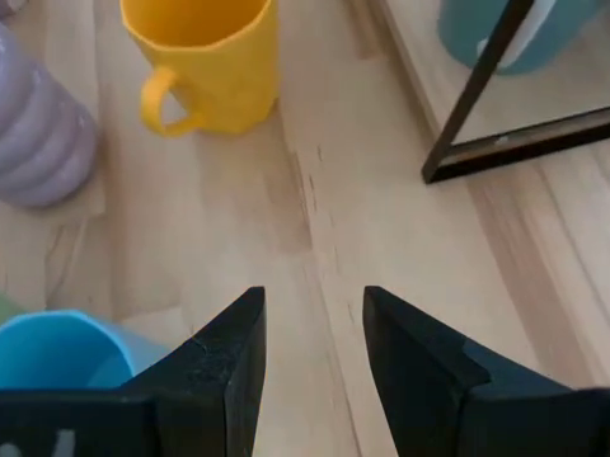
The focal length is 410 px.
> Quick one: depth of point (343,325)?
25.9 centimeters
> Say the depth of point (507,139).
25.1 centimeters
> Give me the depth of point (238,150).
30.3 centimeters
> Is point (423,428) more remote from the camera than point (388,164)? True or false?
false
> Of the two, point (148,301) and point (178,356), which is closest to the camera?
point (178,356)
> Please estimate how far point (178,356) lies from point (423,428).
4.5 centimeters
